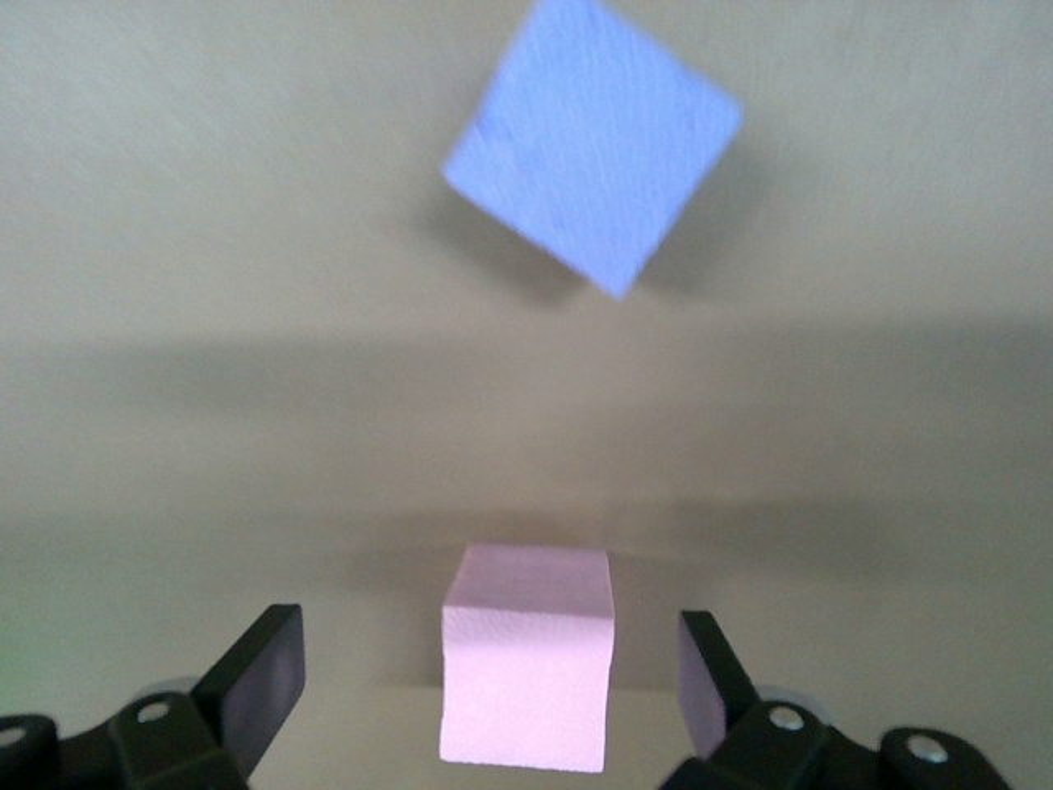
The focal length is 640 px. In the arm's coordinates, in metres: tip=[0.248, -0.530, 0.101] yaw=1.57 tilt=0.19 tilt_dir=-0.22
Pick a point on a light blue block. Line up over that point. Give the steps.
Light blue block: at (594, 135)
Spot straight below the gripper: (517, 479)
Error right in the picture ≈ 0.029 m
Error up in the picture ≈ 0.126 m
Picture right, in the arm's axes = (cos(yaw), sin(yaw)) = (cos(1.57), sin(1.57)) = (0.001, 1.000)
Picture up, in the arm's axes = (-sin(yaw), cos(yaw)) = (-1.000, 0.001)
Move = error right × picture right + error up × picture up = 0.029 × (0.001, 1.000) + 0.126 × (-1.000, 0.001) = (-0.126, 0.029) m
Goal = tip + move = (0.248, -0.530) + (-0.126, 0.029) = (0.122, -0.501) m
Length of the move = √((-0.126)² + 0.029²) = 0.129 m
Lined up before the move (within 0.02 m)? 0.129 ≥ 0.02, so no
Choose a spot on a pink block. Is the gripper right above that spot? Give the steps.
Pink block: at (528, 609)
Spot straight below the gripper: (517, 479)
Error right in the picture ≈ 0.007 m
Error up in the picture ≈ -0.026 m
Picture right, in the arm's axes = (cos(yaw), sin(yaw)) = (cos(1.57), sin(1.57)) = (0.001, 1.000)
Picture up, in the arm's axes = (-sin(yaw), cos(yaw)) = (-1.000, 0.001)
Move = error right × picture right + error up × picture up = 0.007 × (0.001, 1.000) + (-0.026) × (-1.000, 0.001) = (0.026, 0.007) m
Goal = tip + move = (0.248, -0.530) + (0.026, 0.007) = (0.274, -0.523) m
Length of the move = √(0.026² + 0.007²) = 0.027 m
Lined up (within 0.02 m)? 0.027 ≥ 0.02, so no
